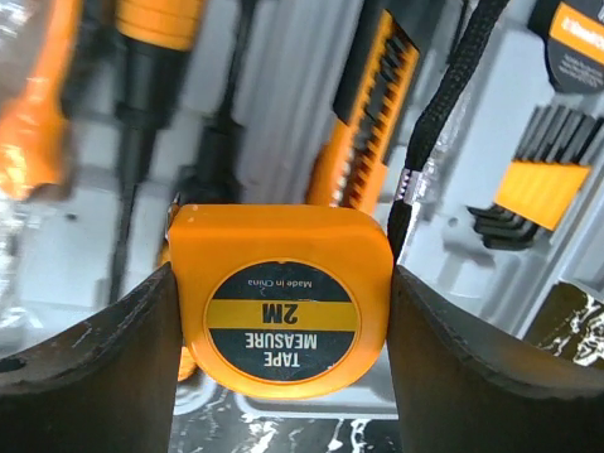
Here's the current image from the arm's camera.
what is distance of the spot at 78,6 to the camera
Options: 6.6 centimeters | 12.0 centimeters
12.0 centimeters
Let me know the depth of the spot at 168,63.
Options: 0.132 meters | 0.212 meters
0.132 meters
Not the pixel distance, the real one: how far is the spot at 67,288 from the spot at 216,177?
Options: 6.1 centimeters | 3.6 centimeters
6.1 centimeters
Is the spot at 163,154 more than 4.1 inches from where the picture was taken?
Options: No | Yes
Yes
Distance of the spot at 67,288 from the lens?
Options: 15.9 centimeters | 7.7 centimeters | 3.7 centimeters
15.9 centimeters
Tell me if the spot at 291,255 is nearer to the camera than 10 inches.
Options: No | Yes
Yes
